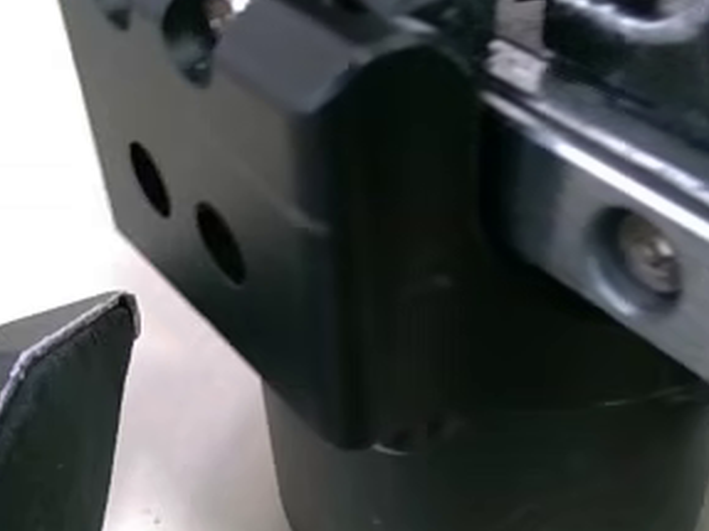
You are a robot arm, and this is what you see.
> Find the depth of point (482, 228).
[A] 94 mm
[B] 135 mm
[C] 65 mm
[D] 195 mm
C
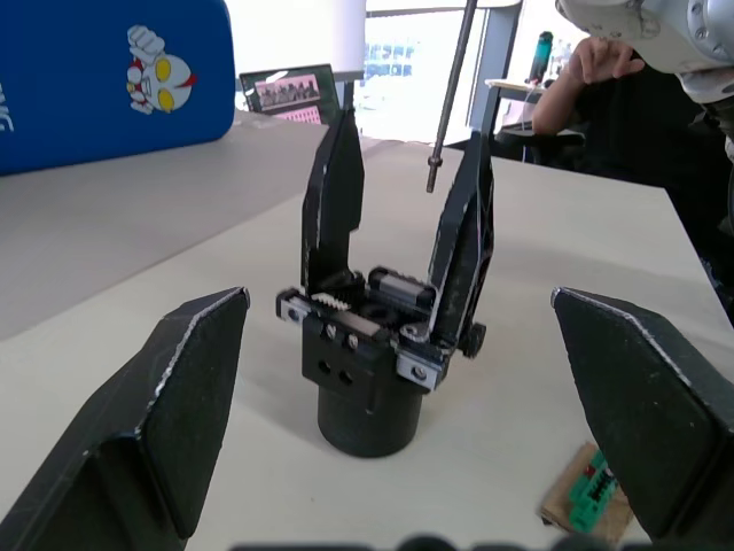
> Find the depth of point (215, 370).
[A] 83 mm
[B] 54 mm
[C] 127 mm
A
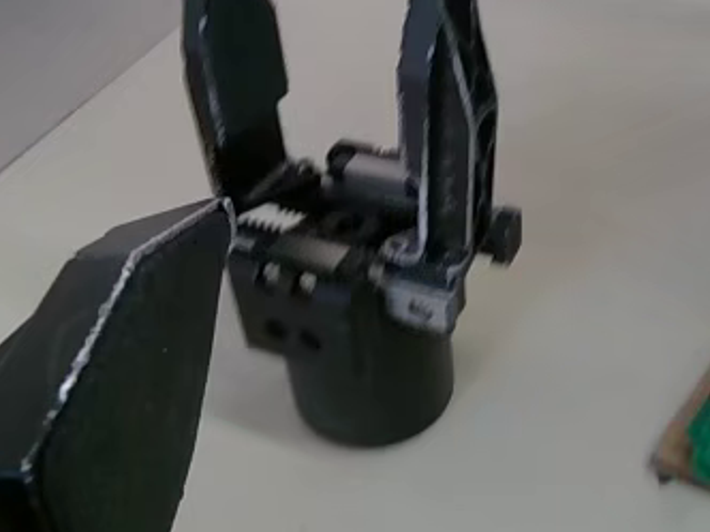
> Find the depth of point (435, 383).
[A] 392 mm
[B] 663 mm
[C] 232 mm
C
